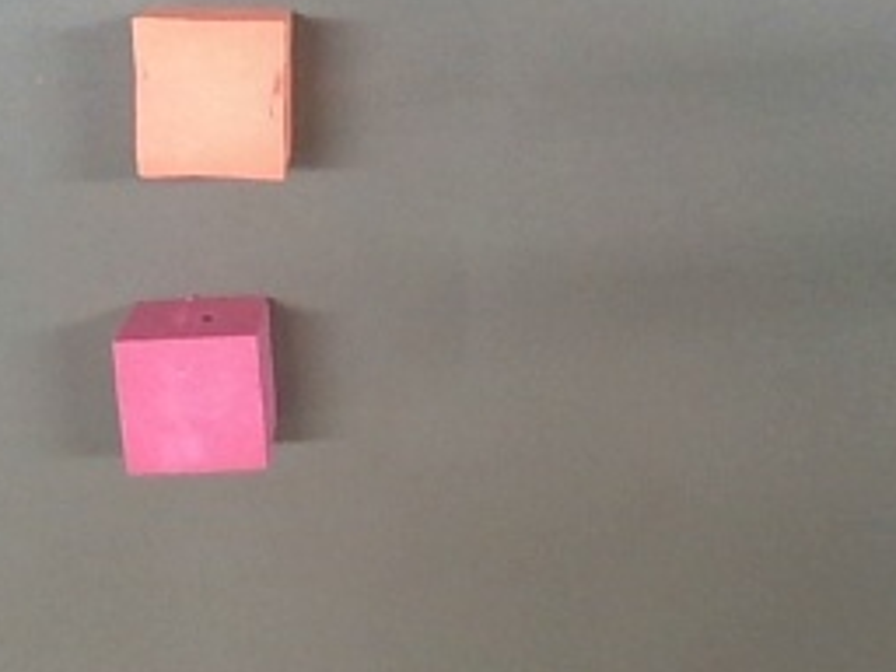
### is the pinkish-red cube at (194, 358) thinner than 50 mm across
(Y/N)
N

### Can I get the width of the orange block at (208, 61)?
59 mm

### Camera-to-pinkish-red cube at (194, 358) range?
557 mm

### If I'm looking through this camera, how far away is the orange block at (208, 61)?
533 mm

